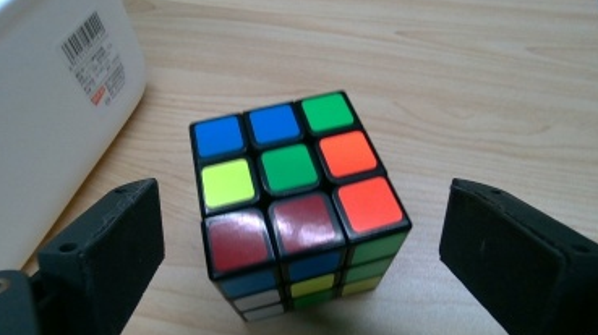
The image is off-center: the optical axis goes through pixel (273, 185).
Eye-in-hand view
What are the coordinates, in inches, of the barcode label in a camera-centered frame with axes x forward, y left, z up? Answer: [5.9, 3.1, 2.1]
